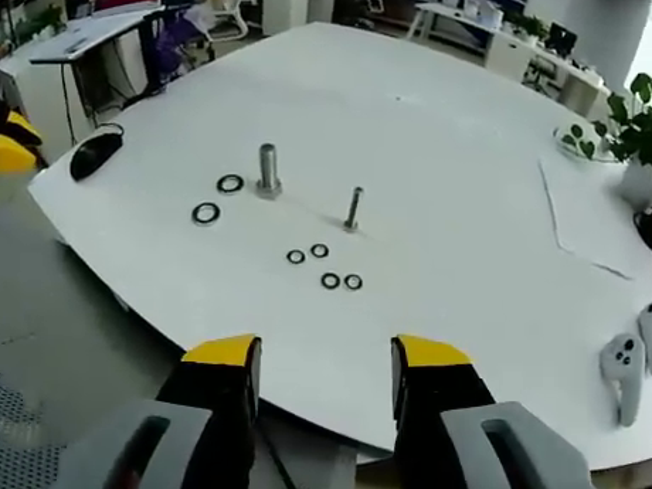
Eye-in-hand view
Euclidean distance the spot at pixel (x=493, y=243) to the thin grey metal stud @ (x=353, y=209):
7.8 inches.
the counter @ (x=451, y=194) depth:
15.8 inches.
